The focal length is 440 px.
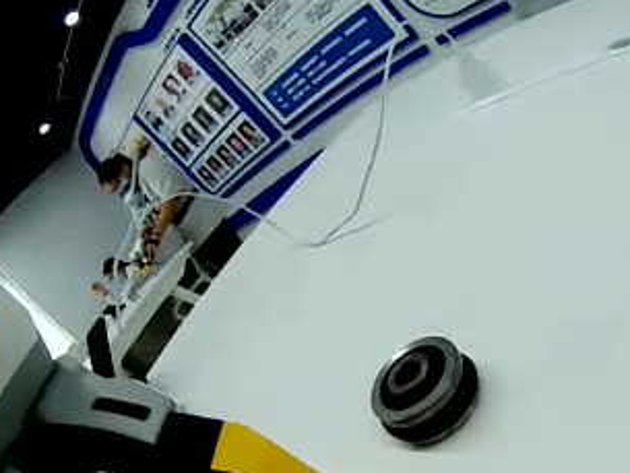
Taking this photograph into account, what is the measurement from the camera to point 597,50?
38.1 cm

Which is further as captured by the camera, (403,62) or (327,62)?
(327,62)

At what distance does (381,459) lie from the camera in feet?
0.539

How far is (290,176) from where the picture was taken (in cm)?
331.0

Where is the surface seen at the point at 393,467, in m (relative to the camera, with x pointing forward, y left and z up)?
(0.155, -0.030, -0.092)

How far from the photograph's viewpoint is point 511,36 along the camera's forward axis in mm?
775

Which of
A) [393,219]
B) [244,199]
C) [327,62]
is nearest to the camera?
[393,219]

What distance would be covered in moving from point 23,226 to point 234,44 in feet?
10.220

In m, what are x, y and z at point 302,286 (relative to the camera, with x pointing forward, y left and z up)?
(0.406, 0.012, -0.046)

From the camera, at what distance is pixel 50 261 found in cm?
407.6

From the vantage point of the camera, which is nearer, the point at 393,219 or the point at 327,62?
the point at 393,219

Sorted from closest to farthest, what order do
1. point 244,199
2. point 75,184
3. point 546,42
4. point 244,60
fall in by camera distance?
point 546,42 → point 244,60 → point 244,199 → point 75,184

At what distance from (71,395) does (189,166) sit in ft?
12.657

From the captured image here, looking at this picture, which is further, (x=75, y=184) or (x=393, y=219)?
(x=75, y=184)

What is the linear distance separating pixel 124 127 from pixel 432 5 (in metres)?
3.033

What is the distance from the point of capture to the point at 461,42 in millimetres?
2046

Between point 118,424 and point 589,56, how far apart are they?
51.3 centimetres

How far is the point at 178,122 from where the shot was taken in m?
3.482

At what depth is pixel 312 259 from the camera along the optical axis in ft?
1.473

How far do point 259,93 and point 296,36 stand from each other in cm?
55.5

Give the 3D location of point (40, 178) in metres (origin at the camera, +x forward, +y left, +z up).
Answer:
(4.309, 3.151, 0.851)

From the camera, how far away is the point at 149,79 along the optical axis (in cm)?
330.7

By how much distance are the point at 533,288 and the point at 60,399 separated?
0.209 metres
